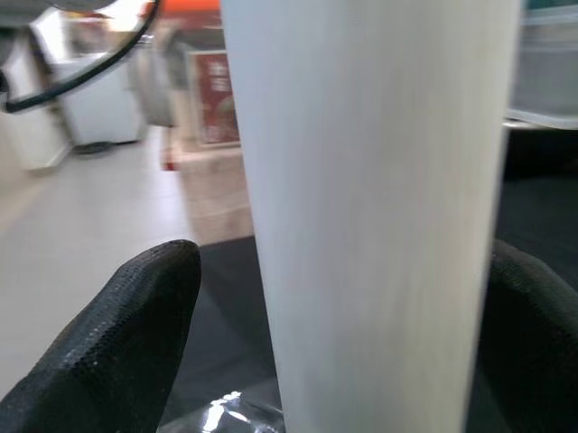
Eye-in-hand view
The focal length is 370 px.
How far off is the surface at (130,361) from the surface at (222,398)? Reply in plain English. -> Best guess: 234 mm.
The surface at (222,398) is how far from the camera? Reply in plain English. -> I'd say 266 mm.
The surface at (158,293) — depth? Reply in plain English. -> 71 mm or so.
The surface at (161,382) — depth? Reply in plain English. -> 71 mm.
